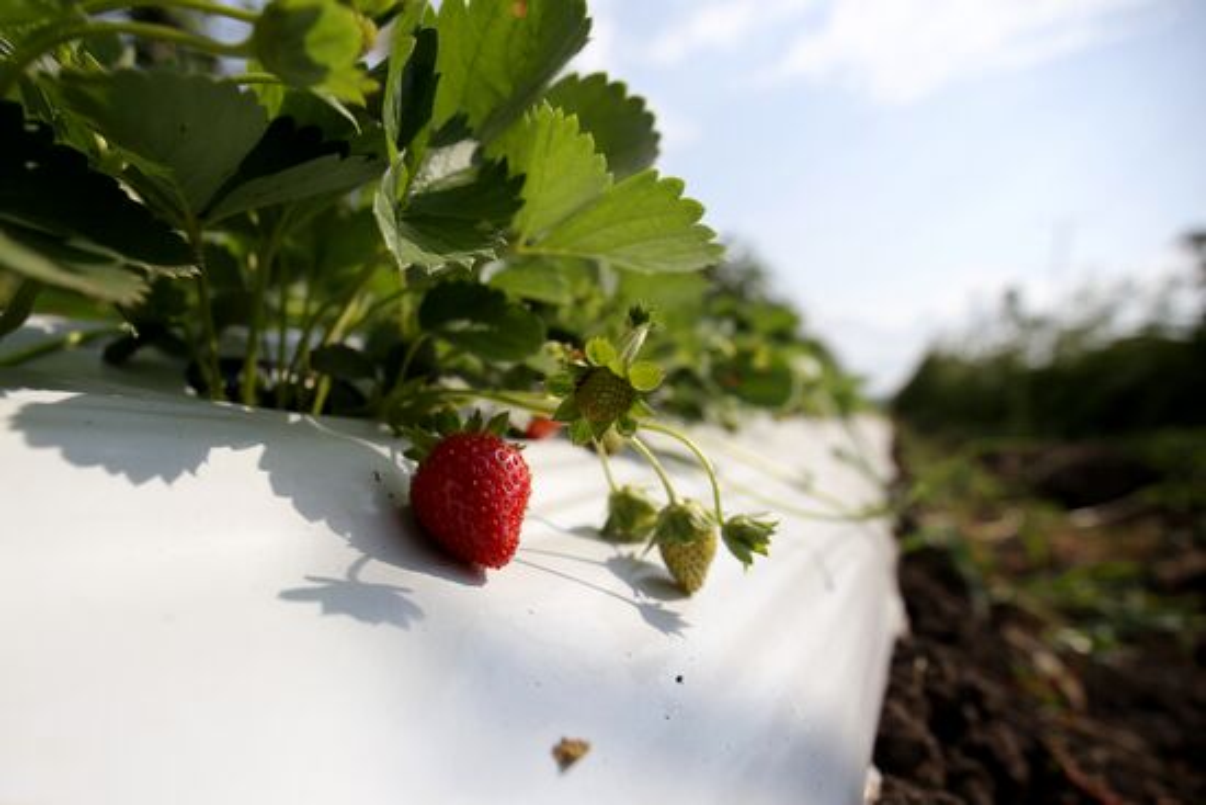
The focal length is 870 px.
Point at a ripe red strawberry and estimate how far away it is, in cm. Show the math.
Location: (472, 496)
Edge pixels: (459, 433), (490, 567)
Size in pixels = sqrt((490 - 459)**2 + (567 - 433)**2) = 138 px
Actual size ~ 3.5 cm
Depth = focal length * actual size / size in pixels = 870 * 3.5 / 138 = 22.1 cm
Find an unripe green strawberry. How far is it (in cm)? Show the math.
Location: (687, 542)
Edge pixels: (683, 503), (693, 593)
Size in pixels = sqrt((693 - 683)**2 + (593 - 503)**2) = 91 px
Actual size ~ 2.7 cm
Depth = focal length * actual size / size in pixels = 870 * 2.7 / 91 = 25.8 cm
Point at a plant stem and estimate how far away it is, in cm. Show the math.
Location: (207, 316)
Edge pixels: (191, 218), (215, 398)
Size in pixels = sqrt((215 - 191)**2 + (398 - 218)**2) = 182 px
Actual size ~ 5.3 cm
Depth = focal length * actual size / size in pixels = 870 * 5.3 / 182 = 25.3 cm
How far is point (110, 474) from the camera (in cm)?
18.1
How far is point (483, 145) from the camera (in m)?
0.248
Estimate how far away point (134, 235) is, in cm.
19.0
